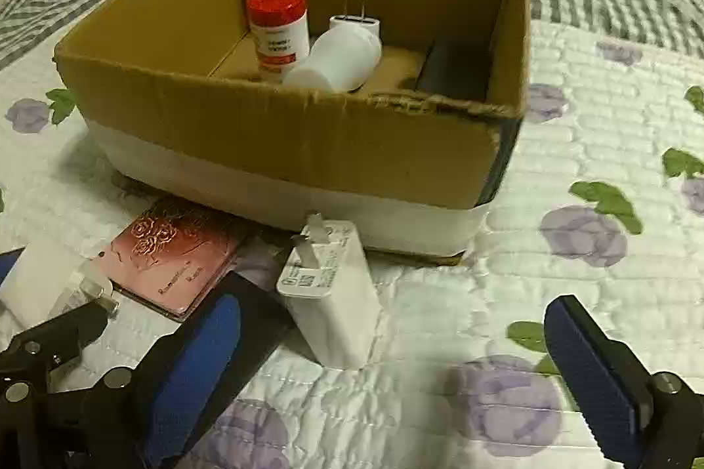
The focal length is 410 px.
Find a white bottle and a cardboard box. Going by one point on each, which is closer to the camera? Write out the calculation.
White bottle: at (339, 60), depth ≈ 23.3 cm
Cardboard box: at (277, 129), depth ≈ 13.4 cm
Comparison: 13.4 < 23.3
Answer: cardboard box
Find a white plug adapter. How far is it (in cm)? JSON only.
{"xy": [329, 293], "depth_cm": 13.3}
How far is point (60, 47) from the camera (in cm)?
14.5
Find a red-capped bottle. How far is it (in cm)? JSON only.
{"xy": [280, 31], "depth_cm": 22.3}
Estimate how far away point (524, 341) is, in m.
0.15
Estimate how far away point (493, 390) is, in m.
0.14
